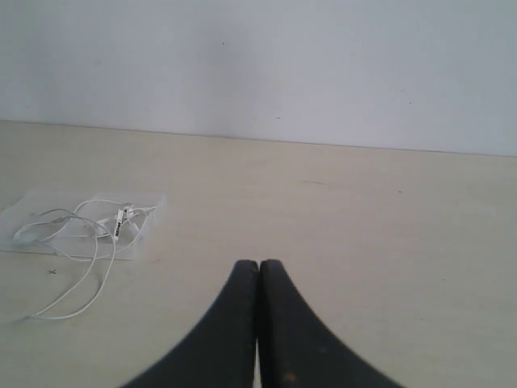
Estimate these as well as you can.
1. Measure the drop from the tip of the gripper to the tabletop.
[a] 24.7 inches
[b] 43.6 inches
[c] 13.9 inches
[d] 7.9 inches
[d]
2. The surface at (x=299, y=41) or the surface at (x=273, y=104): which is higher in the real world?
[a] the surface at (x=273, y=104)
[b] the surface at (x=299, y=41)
[b]
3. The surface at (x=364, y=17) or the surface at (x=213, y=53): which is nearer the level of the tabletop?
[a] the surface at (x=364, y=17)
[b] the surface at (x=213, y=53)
[b]
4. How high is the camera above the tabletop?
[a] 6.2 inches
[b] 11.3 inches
[b]
